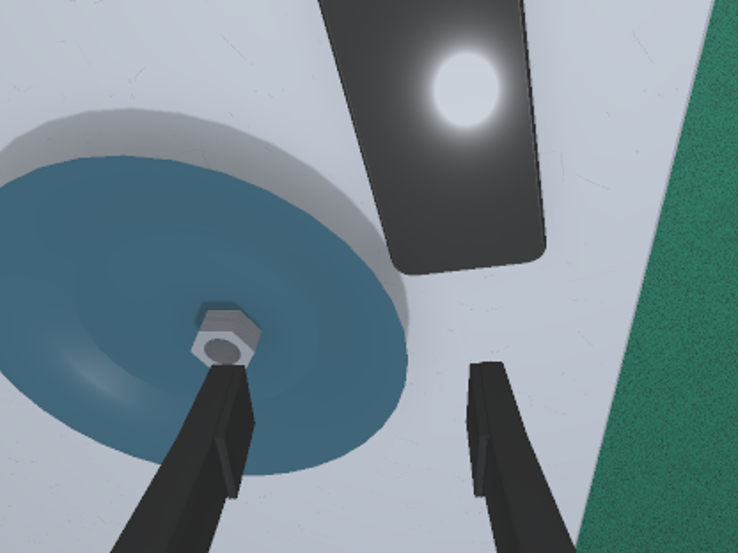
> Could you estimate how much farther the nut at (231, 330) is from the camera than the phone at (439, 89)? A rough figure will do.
About 90 millimetres.
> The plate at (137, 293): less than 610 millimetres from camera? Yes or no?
Yes.
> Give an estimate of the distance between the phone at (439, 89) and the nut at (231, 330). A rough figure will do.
About 174 millimetres.
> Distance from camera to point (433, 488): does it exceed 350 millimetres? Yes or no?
Yes.
